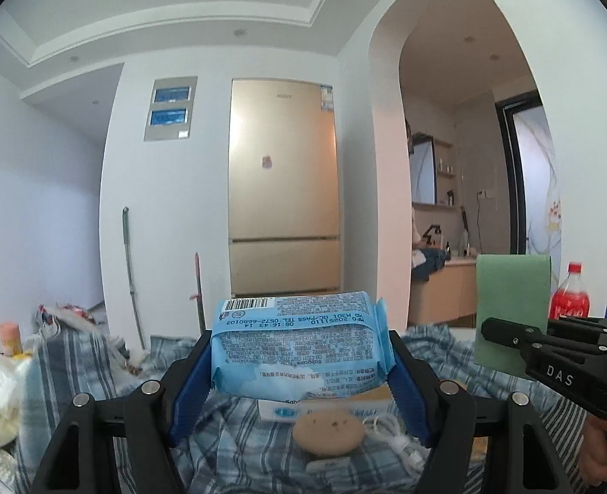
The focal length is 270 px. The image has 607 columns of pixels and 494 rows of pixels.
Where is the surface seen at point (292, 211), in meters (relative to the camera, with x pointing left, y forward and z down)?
(0.052, 1.203, -0.164)

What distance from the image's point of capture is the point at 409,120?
1942 mm

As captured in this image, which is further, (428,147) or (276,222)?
(428,147)

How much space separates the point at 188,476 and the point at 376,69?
1.904 meters

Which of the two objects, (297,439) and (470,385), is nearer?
(297,439)

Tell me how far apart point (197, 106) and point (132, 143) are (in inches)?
20.05

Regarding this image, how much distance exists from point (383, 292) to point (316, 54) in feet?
6.171

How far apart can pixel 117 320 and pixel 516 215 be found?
3052mm

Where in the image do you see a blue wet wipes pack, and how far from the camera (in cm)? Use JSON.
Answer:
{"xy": [299, 344], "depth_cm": 9.0}

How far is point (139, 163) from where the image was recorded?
4.747 feet

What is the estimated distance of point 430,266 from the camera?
145.4cm

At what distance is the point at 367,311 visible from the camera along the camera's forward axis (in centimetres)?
9.7

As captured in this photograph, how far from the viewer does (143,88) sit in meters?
1.402

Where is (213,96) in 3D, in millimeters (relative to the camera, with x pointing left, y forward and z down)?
(618, 1549, -1054)

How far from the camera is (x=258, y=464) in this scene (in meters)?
0.214

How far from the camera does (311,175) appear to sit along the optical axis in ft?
4.004

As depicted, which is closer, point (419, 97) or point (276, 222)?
point (276, 222)

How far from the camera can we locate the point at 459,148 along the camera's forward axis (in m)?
2.074
